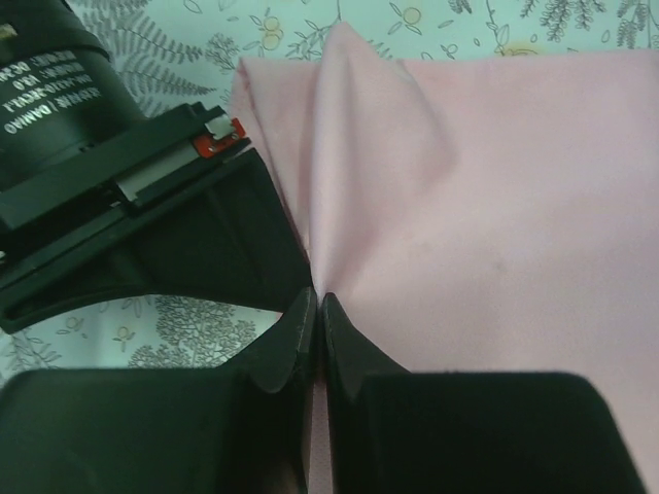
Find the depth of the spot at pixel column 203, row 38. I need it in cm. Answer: 21.9
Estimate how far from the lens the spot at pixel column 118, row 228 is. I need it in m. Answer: 0.126
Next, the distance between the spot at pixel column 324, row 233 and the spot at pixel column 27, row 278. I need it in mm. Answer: 102
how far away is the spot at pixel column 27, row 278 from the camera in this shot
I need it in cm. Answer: 11.4
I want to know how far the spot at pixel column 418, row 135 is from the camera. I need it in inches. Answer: 7.5
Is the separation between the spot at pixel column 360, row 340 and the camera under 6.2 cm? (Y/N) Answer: N.
